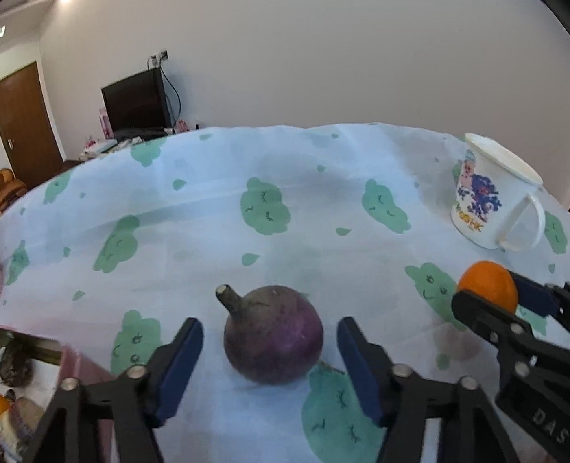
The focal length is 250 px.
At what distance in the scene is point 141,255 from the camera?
0.188m

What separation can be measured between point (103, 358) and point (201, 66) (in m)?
1.531

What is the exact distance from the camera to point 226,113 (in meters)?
1.304

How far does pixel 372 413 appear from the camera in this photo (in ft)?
0.195

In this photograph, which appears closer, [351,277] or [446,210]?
[351,277]

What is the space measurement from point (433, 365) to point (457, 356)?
0.022 meters

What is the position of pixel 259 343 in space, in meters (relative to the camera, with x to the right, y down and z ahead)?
(-0.010, 0.045, 0.094)

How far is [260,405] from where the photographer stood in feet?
0.346

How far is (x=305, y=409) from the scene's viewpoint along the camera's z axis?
104 millimetres

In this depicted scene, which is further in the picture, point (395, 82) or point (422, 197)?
point (395, 82)

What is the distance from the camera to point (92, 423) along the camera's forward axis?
43 millimetres

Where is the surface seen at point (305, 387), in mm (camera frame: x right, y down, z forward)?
(12, 83, 114)

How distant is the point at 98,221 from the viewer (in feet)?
0.675

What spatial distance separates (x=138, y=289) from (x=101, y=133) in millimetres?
2676

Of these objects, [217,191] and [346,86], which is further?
[346,86]

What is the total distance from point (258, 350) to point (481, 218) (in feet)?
0.773

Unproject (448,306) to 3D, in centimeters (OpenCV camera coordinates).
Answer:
(12.2, 5.1, 14.8)

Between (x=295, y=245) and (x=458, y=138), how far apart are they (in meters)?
0.328

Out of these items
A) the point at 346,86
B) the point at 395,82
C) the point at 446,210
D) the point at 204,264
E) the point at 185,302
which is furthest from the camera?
the point at 346,86

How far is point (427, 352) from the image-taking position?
0.124 meters

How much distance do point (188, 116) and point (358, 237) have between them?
62.50 inches

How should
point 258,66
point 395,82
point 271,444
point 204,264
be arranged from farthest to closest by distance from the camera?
point 258,66 → point 395,82 → point 204,264 → point 271,444

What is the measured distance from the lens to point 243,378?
117 mm
